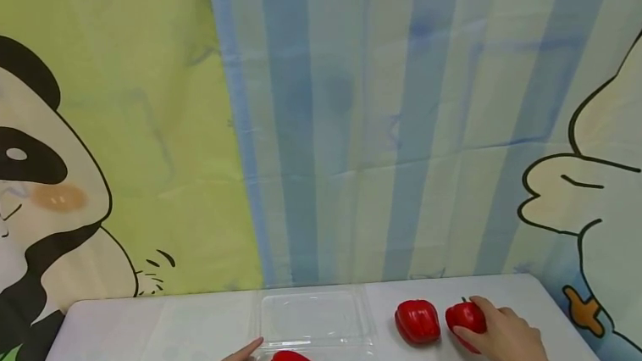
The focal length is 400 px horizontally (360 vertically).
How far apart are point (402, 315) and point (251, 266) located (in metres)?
0.30

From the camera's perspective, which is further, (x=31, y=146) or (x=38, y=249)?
(x=38, y=249)

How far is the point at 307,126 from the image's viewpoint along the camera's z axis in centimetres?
60.6

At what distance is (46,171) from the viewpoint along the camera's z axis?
596mm

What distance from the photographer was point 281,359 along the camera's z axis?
63.0 cm

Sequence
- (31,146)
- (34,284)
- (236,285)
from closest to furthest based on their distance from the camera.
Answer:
1. (31,146)
2. (34,284)
3. (236,285)

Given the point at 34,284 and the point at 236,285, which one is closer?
the point at 34,284

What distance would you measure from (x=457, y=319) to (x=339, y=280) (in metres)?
0.24

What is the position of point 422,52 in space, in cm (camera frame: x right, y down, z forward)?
(13.1, -18.9, 58.5)

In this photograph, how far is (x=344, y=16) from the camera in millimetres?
525

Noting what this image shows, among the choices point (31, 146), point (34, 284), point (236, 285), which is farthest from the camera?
point (236, 285)

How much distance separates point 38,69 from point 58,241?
1.287 ft

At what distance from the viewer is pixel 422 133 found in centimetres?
66.2

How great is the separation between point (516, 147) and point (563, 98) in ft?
0.32

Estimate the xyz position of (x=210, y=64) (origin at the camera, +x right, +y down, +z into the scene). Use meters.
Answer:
(-0.155, -0.179, 0.552)

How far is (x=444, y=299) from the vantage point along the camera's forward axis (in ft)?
2.62

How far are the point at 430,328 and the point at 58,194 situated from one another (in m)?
0.70

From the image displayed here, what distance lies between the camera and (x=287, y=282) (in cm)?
83.6

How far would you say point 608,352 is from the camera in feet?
2.46

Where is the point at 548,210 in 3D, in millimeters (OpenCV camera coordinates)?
(399, 64, 797)

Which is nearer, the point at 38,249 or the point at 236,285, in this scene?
the point at 38,249

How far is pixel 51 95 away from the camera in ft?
1.70

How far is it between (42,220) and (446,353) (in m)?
0.78
